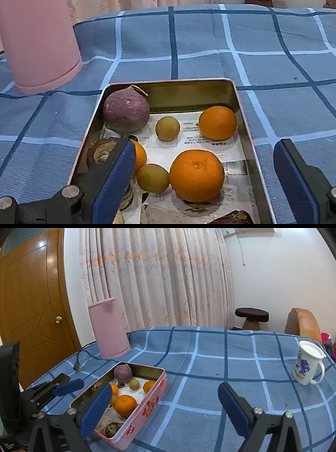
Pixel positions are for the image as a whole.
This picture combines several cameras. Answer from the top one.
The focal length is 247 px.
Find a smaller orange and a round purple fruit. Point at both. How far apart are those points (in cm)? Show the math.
Smaller orange: pixel (218, 123), depth ≈ 24.6 cm
Round purple fruit: pixel (125, 110), depth ≈ 23.9 cm
Gap across the image ≈ 9.4 cm
Depth gap = 24.6 − 23.9 = 0.7 cm
Total distance = √(gap across the image² + depth gap²) = √(9.4² + 0.7²) = 9.4 cm
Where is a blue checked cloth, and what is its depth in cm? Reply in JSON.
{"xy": [301, 63], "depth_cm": 41.0}
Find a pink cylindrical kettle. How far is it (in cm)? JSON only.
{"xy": [33, 19], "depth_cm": 28.9}
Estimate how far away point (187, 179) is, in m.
0.18
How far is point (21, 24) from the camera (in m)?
0.28
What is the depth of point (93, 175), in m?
0.08
